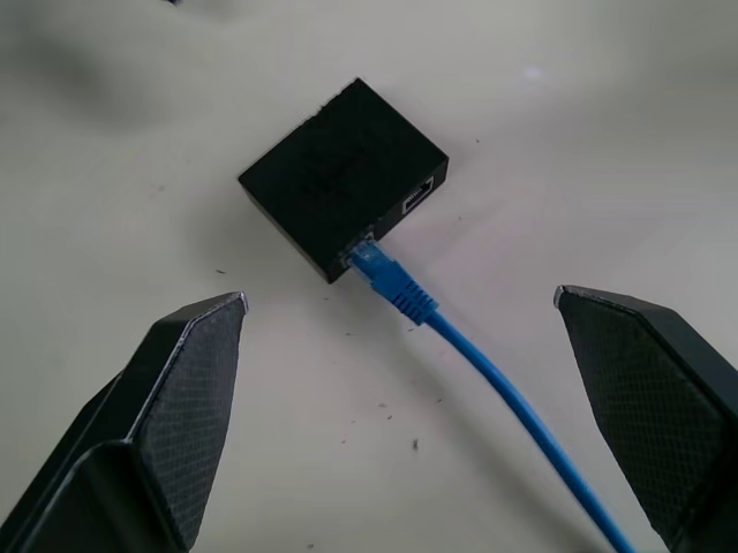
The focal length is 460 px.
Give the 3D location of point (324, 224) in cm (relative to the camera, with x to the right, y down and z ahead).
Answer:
(-1.3, -1.7, 15.0)

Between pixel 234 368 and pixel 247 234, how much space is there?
3.21 inches

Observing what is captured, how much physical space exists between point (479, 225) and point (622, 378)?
0.09m

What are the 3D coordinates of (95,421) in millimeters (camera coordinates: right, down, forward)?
(-35, 19, 60)

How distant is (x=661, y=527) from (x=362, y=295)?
105mm

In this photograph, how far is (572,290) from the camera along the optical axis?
3.79 inches

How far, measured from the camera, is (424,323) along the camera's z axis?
151mm

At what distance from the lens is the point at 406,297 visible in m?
0.14

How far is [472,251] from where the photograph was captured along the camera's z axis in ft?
0.52

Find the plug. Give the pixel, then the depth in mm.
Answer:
(376, 267), 147 mm

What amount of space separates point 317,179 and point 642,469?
12.0cm

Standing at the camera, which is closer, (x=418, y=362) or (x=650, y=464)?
(x=650, y=464)

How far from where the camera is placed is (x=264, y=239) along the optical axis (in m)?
0.17

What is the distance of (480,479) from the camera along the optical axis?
138mm

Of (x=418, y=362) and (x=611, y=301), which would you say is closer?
(x=611, y=301)

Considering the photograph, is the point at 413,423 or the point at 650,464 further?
the point at 413,423

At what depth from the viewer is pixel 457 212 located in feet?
0.54

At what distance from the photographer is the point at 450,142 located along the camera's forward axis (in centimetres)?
17.2
